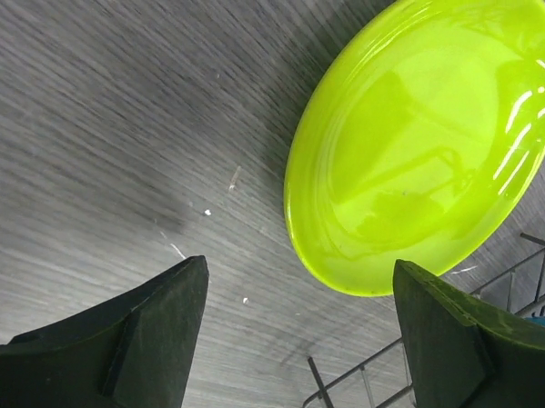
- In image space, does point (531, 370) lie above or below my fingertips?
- Below.
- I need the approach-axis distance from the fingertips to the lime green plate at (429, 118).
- 6.7cm.
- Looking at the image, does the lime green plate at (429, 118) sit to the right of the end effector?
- Yes.
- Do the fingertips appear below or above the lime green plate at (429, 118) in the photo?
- Below.
